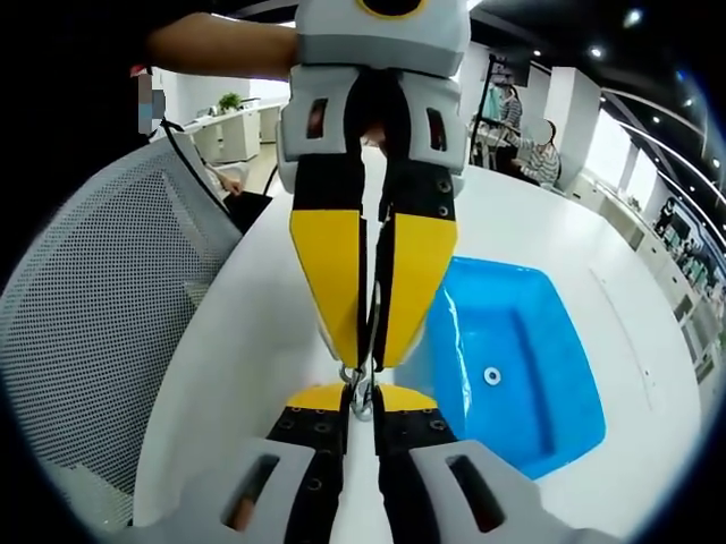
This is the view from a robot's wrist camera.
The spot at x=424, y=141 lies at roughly 7.7 centimeters from the camera.
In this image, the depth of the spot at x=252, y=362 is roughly 15.8 centimeters.
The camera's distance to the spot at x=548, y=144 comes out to 134.7 centimeters.
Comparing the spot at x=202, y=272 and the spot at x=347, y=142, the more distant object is the spot at x=202, y=272.
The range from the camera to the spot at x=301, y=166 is 7.1 centimeters.
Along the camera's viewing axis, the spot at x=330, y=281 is 6.6 centimeters out.
